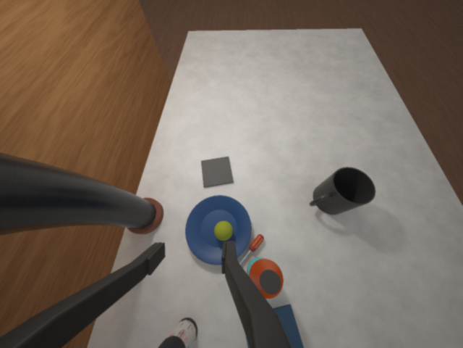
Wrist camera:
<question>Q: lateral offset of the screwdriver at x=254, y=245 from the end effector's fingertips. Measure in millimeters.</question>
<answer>right: 80 mm</answer>
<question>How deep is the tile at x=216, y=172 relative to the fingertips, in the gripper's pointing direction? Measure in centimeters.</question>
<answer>32.6 cm</answer>
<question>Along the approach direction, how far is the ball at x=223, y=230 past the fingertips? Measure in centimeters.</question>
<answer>21.5 cm</answer>
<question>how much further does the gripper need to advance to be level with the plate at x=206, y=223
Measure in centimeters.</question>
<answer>26.3 cm</answer>
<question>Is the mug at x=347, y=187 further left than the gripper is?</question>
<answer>no</answer>
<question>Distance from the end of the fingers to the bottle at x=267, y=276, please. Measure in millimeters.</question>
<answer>160 mm</answer>
